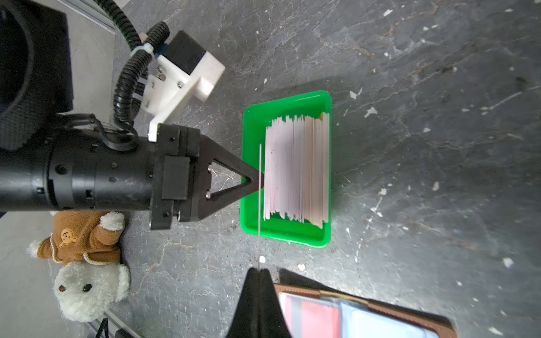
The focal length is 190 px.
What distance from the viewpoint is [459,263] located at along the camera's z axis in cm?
14.8

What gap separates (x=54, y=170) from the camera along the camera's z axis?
115mm

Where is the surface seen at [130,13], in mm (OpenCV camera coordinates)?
(-326, -374, 481)

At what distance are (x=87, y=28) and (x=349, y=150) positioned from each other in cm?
76.5

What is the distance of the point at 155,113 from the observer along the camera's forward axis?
0.162 metres

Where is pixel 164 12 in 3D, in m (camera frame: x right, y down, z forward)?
(-0.197, -0.308, 0.395)

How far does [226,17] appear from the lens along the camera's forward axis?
0.974 feet

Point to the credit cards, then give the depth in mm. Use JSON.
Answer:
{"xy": [295, 169], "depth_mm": 171}

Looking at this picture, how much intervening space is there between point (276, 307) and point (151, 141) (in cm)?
13.4

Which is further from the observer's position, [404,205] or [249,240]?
[249,240]

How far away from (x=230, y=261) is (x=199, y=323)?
0.114 meters

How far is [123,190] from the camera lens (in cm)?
13.0

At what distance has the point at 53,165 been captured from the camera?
0.115 meters

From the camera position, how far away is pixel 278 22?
0.809 ft

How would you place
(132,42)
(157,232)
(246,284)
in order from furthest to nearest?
(157,232), (132,42), (246,284)

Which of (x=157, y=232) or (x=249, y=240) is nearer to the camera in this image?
(x=249, y=240)

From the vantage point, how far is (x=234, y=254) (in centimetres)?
26.2

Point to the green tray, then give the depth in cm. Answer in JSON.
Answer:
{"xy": [285, 234], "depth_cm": 18.4}

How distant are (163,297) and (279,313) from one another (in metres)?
0.368
